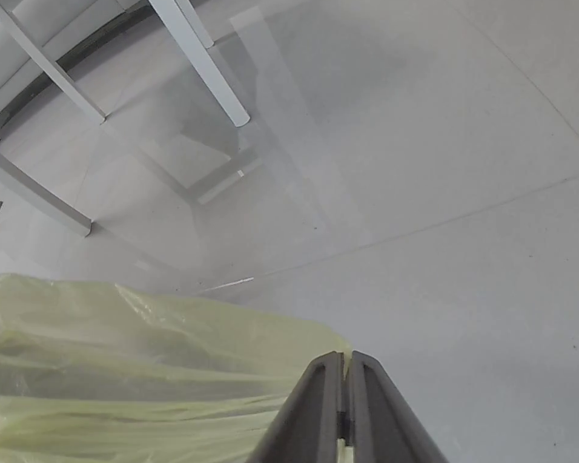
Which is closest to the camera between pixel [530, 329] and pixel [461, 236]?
pixel [530, 329]

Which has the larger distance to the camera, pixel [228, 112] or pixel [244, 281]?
pixel [228, 112]

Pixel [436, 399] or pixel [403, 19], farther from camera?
pixel [403, 19]

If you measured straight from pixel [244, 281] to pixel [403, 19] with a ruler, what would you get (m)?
0.497

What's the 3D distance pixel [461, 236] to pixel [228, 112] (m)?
0.358

